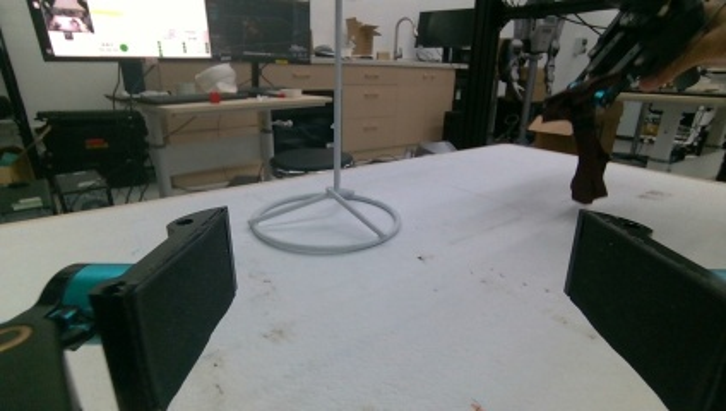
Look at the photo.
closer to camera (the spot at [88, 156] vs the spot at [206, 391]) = spot at [206, 391]
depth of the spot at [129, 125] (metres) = 2.28
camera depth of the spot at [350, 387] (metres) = 0.17
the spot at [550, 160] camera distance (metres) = 0.61
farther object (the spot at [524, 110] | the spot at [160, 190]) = spot at [524, 110]
